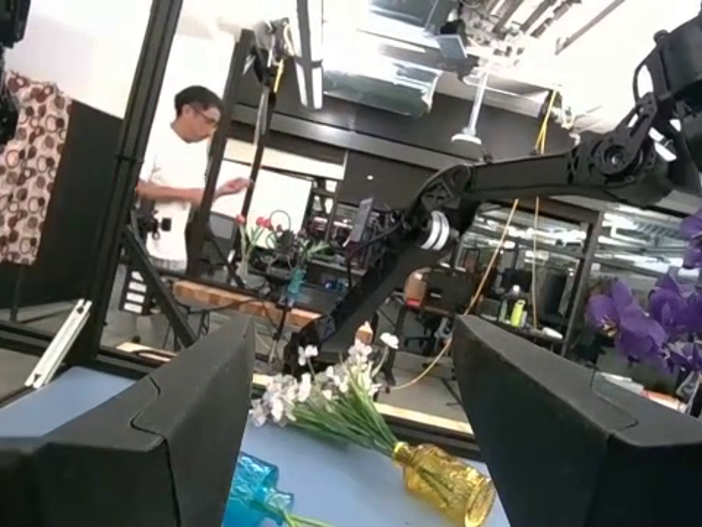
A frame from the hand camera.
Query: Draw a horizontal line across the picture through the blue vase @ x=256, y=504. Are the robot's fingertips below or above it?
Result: In the picture, the robot's fingertips are above the blue vase @ x=256, y=504.
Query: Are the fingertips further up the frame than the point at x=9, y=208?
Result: No.
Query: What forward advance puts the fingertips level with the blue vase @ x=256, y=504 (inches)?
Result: The blue vase @ x=256, y=504: 9.3 inches.
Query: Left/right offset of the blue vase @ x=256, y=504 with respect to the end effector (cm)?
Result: Maybe 7.1 centimeters to the left.
